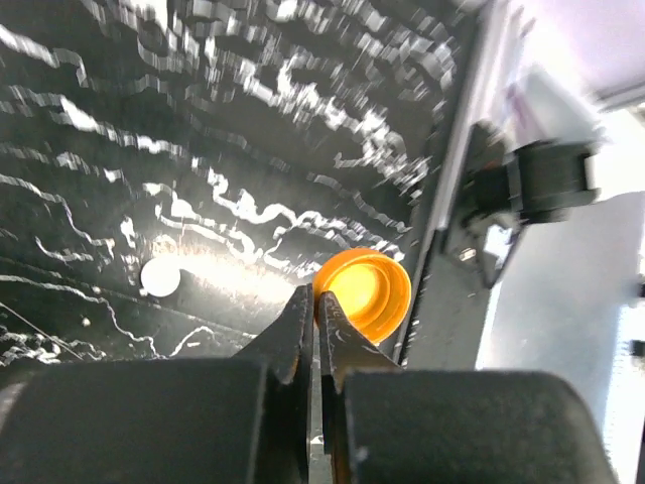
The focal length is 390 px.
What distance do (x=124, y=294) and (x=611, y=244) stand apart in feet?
2.55

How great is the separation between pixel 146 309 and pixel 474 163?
0.43m

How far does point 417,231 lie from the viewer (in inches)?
19.26

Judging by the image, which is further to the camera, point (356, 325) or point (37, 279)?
point (37, 279)

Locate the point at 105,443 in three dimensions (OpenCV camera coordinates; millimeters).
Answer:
(-19, 17, 33)

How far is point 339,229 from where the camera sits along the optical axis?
43.3cm

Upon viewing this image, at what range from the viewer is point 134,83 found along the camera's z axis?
34.2 centimetres

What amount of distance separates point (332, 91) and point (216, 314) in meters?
0.27

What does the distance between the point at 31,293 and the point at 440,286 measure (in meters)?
0.42

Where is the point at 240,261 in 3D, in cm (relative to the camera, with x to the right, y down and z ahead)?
(-8.1, 1.5, 38.0)

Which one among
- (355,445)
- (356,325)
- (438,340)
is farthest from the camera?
(438,340)

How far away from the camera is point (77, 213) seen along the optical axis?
0.32 meters

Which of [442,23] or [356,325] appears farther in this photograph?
[442,23]

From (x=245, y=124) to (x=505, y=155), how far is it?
37.7 centimetres

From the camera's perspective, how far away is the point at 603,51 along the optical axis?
2.077 feet

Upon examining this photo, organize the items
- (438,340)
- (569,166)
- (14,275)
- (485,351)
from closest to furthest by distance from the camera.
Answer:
(14,275)
(569,166)
(438,340)
(485,351)

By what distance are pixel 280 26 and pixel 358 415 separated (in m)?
0.45

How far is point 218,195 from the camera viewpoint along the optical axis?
37.3cm

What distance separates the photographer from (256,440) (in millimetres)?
33

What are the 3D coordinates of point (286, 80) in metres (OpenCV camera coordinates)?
(-0.039, -0.173, 0.410)

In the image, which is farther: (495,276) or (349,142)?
(495,276)

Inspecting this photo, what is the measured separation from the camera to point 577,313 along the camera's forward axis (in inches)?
25.19

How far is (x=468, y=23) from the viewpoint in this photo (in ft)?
1.79
